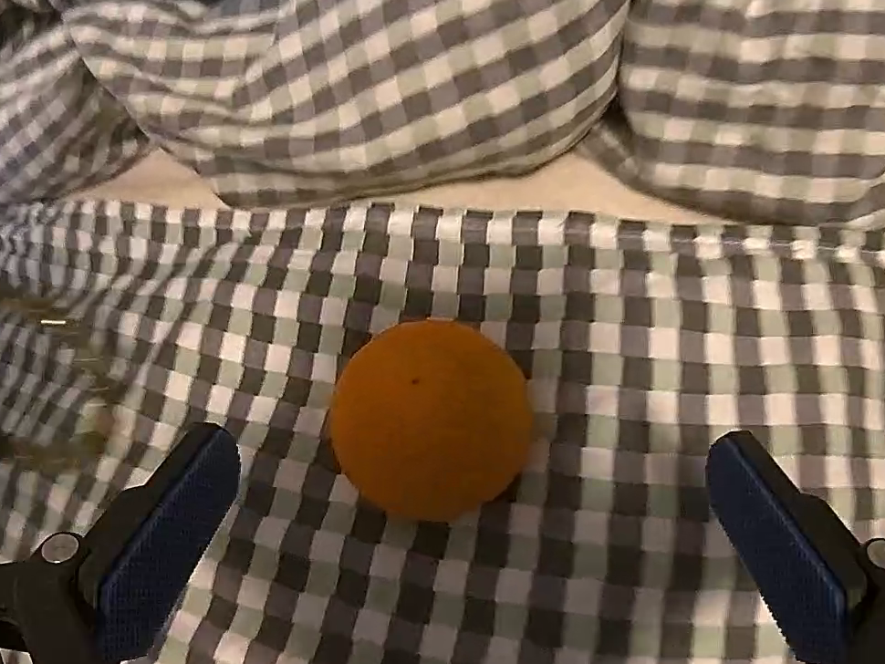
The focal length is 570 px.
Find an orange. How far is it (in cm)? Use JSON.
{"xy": [432, 410], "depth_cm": 13.3}
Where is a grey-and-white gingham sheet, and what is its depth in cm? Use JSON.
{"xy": [568, 661], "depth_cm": 11.8}
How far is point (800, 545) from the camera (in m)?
0.070
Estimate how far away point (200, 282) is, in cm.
21.1
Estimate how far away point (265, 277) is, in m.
0.206
